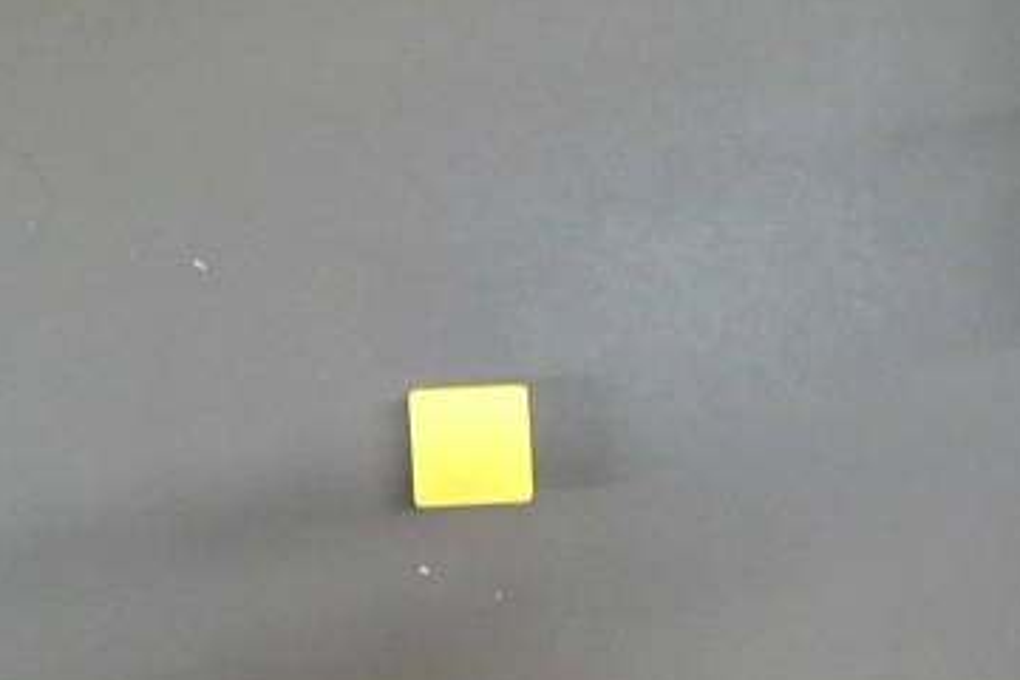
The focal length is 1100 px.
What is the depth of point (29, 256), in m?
0.497
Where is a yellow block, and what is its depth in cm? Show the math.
Pixel: (471, 429)
Endpoints: (413, 449), (532, 442)
Size in the image = sqrt((532 - 413)**2 + (449 - 442)**2) = 119 px
Physical size ~ 4.9 cm
Distance = focal length * physical size / size in the image = 1100 * 4.9 / 119 = 45.3 cm
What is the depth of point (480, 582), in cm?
51.2
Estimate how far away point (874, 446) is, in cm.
50.4
